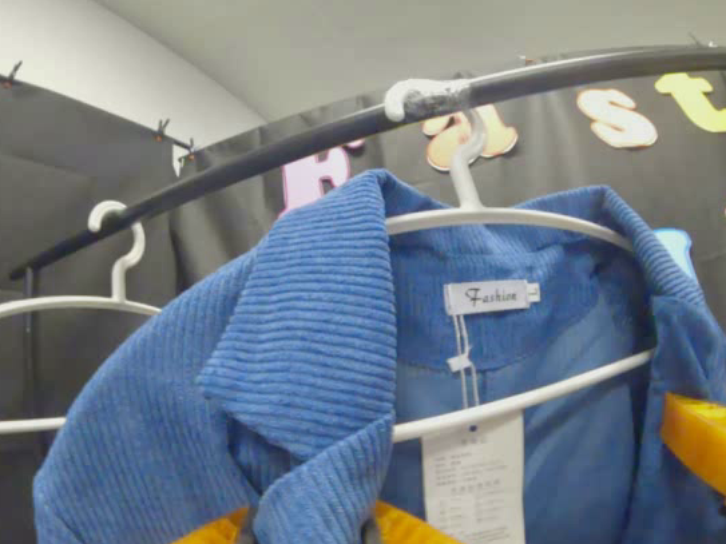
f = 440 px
I want the one farther from the camera, the spot at (x=479, y=281) or the spot at (x=195, y=416).
Answer:
spot at (x=479, y=281)
Please give distance of the spot at (x=499, y=340) from the spot at (x=328, y=3). Report lengths in centimeters.
Answer:
255.5
does the spot at (x=384, y=75) exceed 450 cm in distance from the camera
Return a boolean.
Answer:
false
distance from camera to the spot at (x=625, y=191), in centimeters?
Answer:
74.1
what is distance of the spot at (x=650, y=194) to the camera
Report lengths in centimeters.
Answer:
70.8
Looking at this photo, what's the depth of the spot at (x=328, y=3), in centimeters?
Answer:
200.8
depth of the spot at (x=499, y=340)
Report lengths in centimeters.
Answer:
19.7
Can you measure the spot at (x=479, y=281) to the spot at (x=625, y=191), in centimeters?
Answer:
74.9
